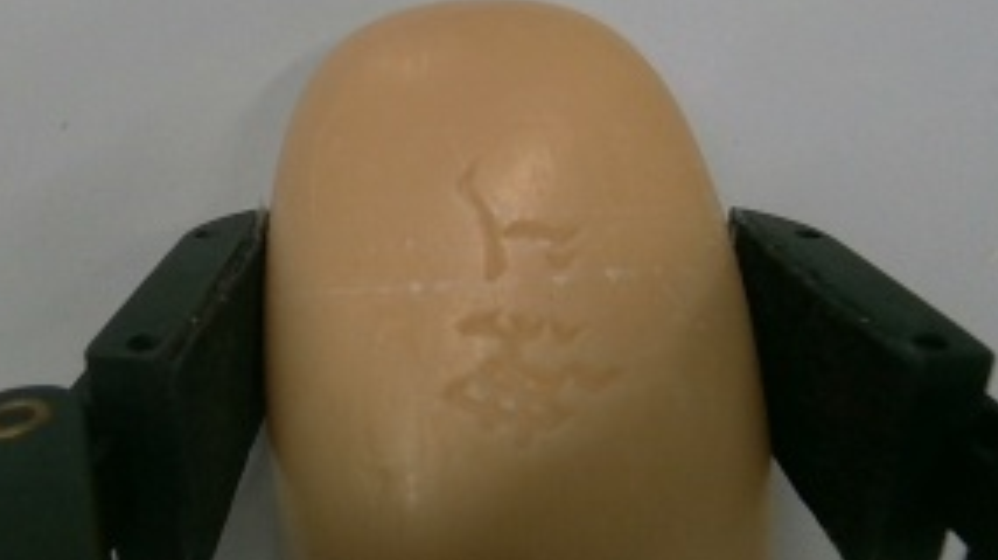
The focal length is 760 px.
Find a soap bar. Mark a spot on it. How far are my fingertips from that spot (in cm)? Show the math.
Where the fingertips would meet: at (485, 271), depth ≈ 11.4 cm
Soap bar: at (516, 407), depth ≈ 7.0 cm
Forward = object depth - fingertip depth = 7.0 - 11.4 = -4.4 cm
Right of the fingertips ≈ -0.1 cm
Down from the fingertips ≈ 1.0 cm
Total distance = √(forward² + right² + down²) = √((-4.4)² + (-0.1)² + 1.0²) = 4.5 cm
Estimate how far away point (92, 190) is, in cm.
11.3
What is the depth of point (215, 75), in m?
0.120
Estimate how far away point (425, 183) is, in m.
0.080
